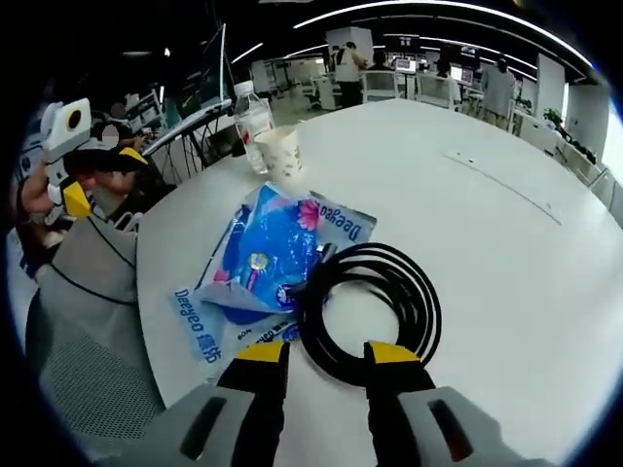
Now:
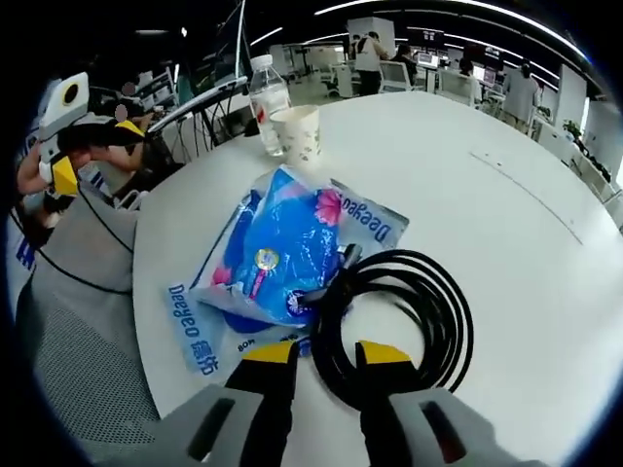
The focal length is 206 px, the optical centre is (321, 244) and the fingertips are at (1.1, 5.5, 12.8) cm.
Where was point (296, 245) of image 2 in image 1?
[282, 248]
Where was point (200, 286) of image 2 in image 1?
[202, 288]
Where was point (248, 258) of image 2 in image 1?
[243, 261]
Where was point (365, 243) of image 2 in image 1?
[340, 242]
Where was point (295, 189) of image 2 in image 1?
[279, 201]
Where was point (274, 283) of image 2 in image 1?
[265, 280]
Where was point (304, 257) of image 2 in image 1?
[289, 257]
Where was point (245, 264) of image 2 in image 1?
[240, 266]
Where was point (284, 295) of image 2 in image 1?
[274, 289]
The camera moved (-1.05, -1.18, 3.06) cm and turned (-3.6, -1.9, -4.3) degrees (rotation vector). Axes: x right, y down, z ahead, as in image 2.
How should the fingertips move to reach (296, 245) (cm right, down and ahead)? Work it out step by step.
In image 1: (282, 248)
Lens distortion: small
Corrected for the turn = (282, 248) rotated by (3.6, 1.9, 4.3) degrees = (289, 232)
Disparity in y = 232 - 245 = -13 px
Pixels from centre = 232 - 244 = -12 px
Depth = (focal length * move down - pixels from centre * move ahead) / disparity = (206 * (-1.18) - (-12) * 3.06) / (-13) = (-243.08 - (-36.72)) / (-13) = -206.36 / (-13) = 15.9 cm
Right of the camera = (x - centre x) * depth / focal length = (296 - 321) * 15.9 / 206 = -1.9 cm
Down from the camera = (y - centre y) * depth / focal length = (245 - 244) * 15.9 / 206 = 0.1 cm
Offset = (right, down, depth) - fingertips = (-1.9, 0.1, 15.9) - (1.1, 5.5, 12.8) = (-3.0, -5.4, 3.1) cm
Would closing now pinch that exact spot? no
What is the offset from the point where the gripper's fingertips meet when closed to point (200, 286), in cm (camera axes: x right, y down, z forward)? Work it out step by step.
In image 1: (202, 288)
Lens distortion: significant, but it mostly cancels in the depth
Corrected for the turn = (202, 288) rotated by (3.6, 1.9, 4.3) degrees = (210, 265)
Disparity in y = 265 - 286 = -21 px
Pixels from centre = 265 - 244 = 21 px
Depth = (focal length * move down - pixels from centre * move ahead) / disparity = (206 * (-1.18) - 21 * 3.06) / (-21) = (-243.08 - 64.26) / (-21) = -307.34 / (-21) = 14.6 cm
Right of the camera ~ -10.1 cm
Down from the camera ~ 3.5 cm
Offset = (right, down, depth) - fingertips = (-10.1, 3.5, 14.6) - (1.1, 5.5, 12.8) = (-11.2, -2.0, 1.8) cm
Would closing now pinch that exact spot? no
